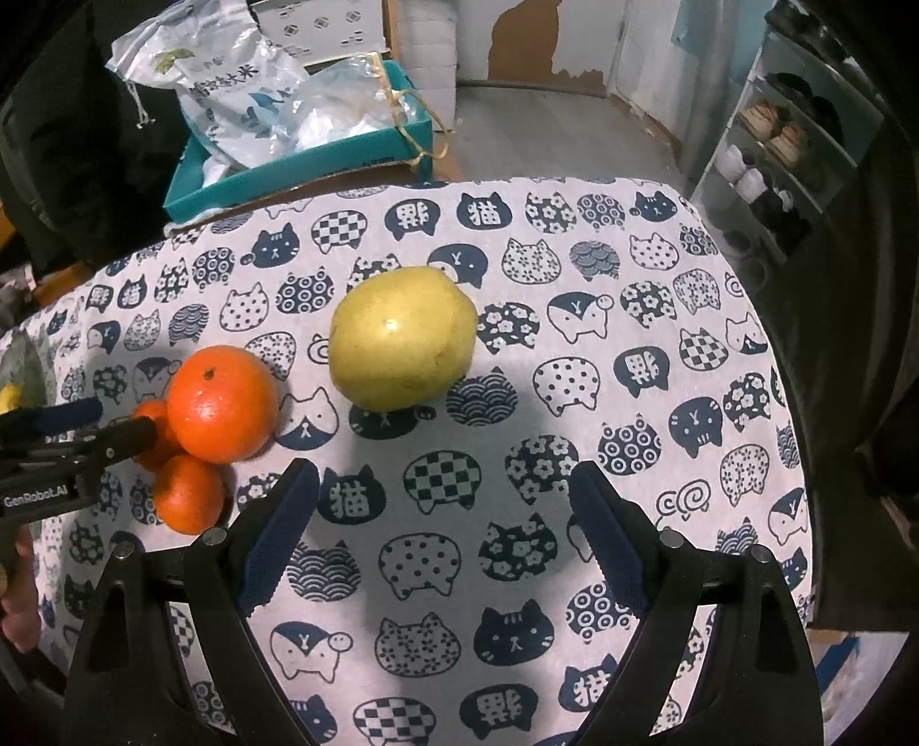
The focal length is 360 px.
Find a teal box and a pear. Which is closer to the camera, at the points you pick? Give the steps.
Teal box: pixel (299, 167), depth ≈ 33.3 cm
Pear: pixel (402, 339), depth ≈ 15.3 cm
Compare the depths: 15.3 < 33.3
Answer: pear
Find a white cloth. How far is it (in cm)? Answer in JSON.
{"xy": [517, 402], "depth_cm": 20.0}
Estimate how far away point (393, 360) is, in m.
0.155
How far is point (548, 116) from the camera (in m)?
1.030
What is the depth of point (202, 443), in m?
0.146
